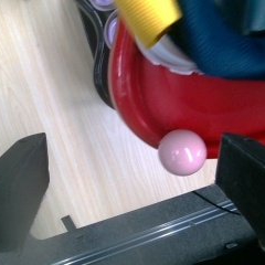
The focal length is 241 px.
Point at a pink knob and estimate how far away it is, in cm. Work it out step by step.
Location: (182, 152)
Endpoints: (165, 135), (199, 169)
Apparent span = √((199 - 165)² + (169 - 135)²) = 48 px
True span ≈ 3.0 cm
Depth = focal length × true span / apparent span = 241 × 3.0 / 48 = 15.1 cm
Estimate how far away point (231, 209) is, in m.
1.348
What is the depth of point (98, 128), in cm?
49.7
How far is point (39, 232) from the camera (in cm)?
53.7
